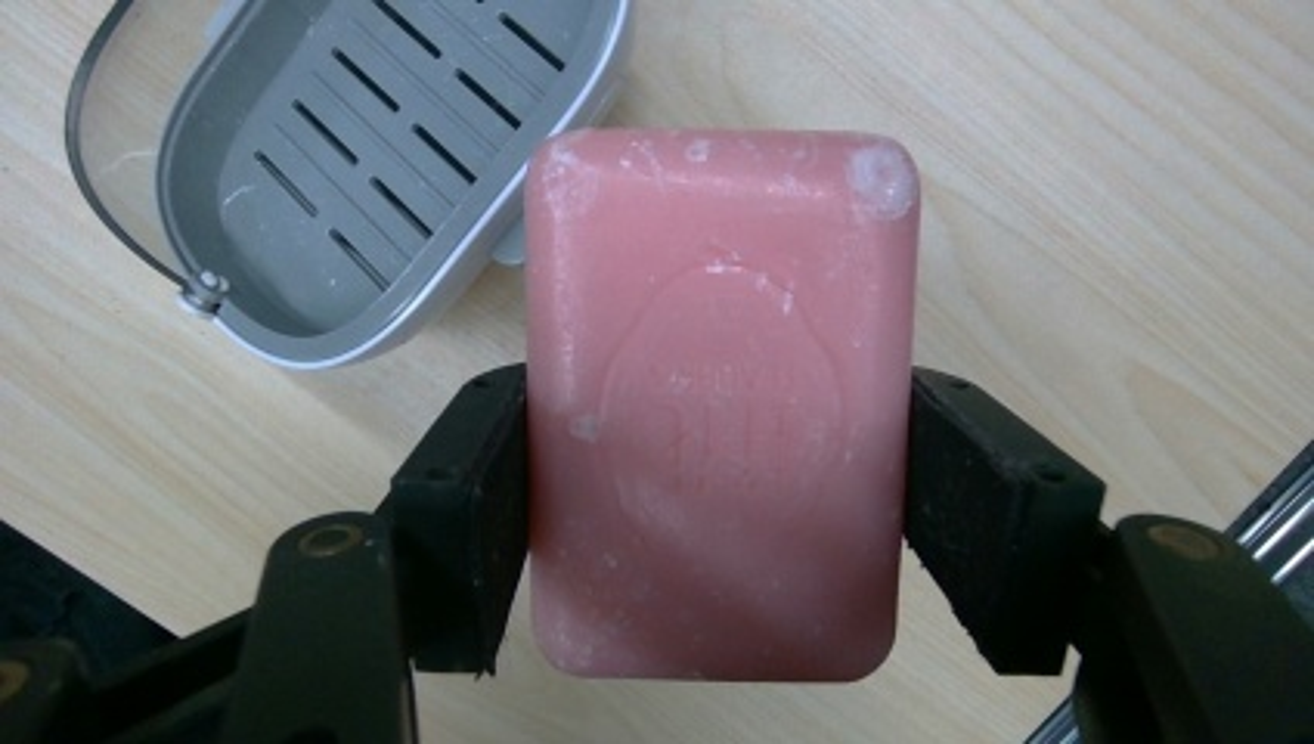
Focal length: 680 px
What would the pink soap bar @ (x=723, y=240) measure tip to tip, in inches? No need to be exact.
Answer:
3 in
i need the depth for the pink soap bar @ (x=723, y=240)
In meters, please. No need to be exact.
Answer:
0.08 m
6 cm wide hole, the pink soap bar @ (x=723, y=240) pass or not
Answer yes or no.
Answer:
yes
